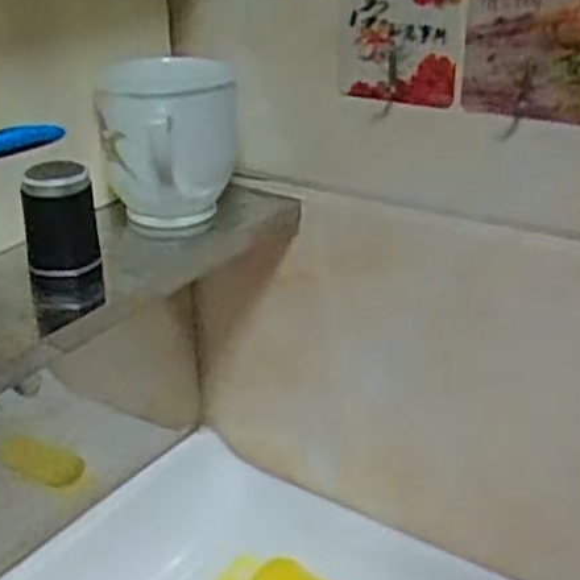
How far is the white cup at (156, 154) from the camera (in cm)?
54.0
